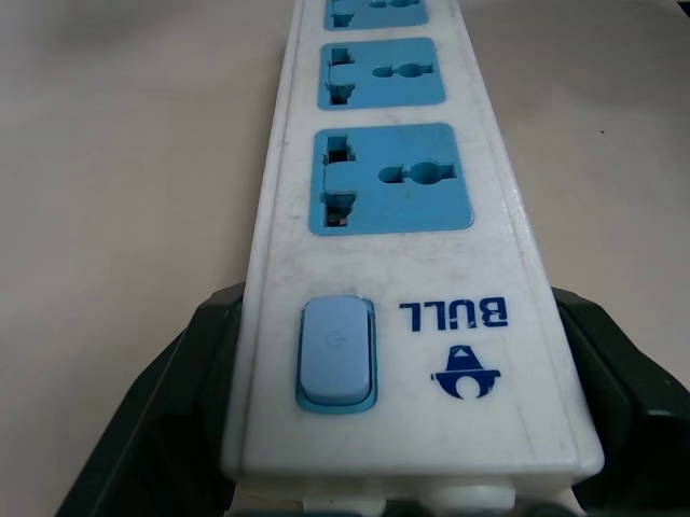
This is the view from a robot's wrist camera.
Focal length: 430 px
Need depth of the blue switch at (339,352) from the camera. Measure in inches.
2.6in

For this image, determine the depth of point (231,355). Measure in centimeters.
7.1cm

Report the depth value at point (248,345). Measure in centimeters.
7.0cm

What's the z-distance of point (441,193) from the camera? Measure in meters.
0.086m

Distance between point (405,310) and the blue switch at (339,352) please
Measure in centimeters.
1.4cm

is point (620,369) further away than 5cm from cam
Yes

